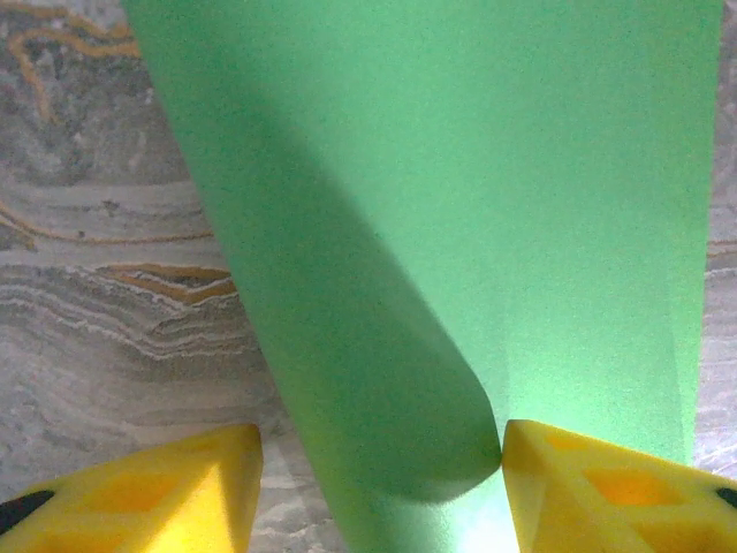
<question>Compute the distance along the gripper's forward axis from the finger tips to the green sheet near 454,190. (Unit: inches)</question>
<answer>0.4 in</answer>
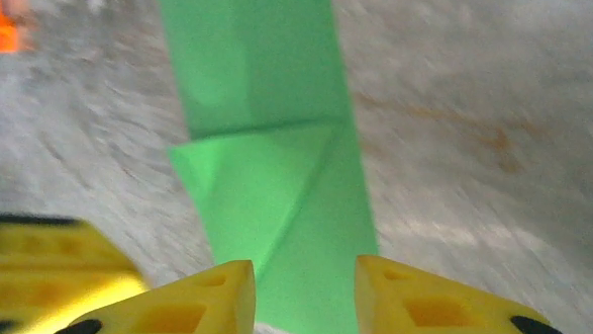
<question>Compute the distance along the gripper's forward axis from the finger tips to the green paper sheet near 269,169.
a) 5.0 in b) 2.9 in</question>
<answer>b)</answer>
